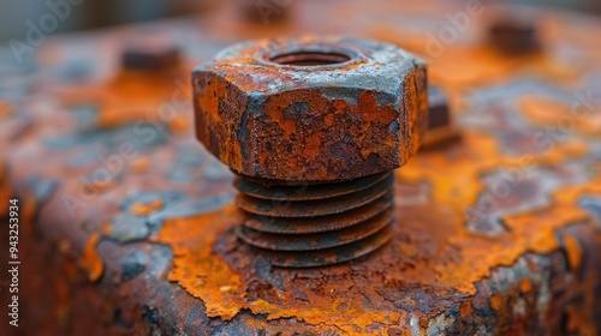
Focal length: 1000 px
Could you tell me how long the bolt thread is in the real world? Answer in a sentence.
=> Measured along its longest side, the bolt thread is about 2.2 cm.
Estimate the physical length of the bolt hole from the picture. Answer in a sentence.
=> Along its longest axis, the bolt hole measures 1.2 cm.
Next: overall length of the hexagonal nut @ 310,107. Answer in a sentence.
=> In real life, the hexagonal nut @ 310,107 is about 3.2 cm long.
